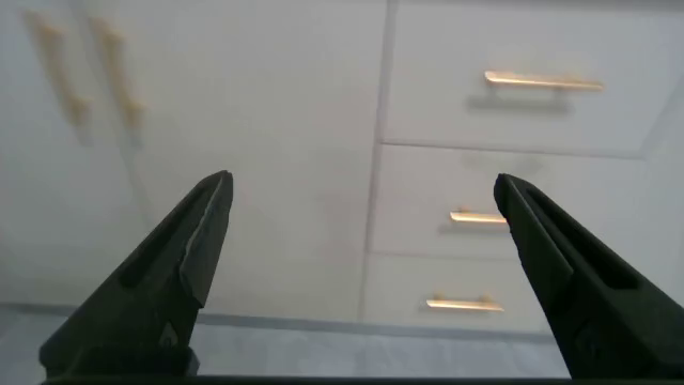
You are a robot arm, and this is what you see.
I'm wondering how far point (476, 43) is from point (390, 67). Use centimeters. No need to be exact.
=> 13 centimeters
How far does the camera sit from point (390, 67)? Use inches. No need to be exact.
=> 21 inches
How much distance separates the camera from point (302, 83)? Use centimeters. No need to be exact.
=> 56 centimeters
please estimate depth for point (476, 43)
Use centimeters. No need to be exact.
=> 50 centimeters
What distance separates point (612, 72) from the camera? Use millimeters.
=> 523 millimeters
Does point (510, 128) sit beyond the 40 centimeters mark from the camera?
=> yep
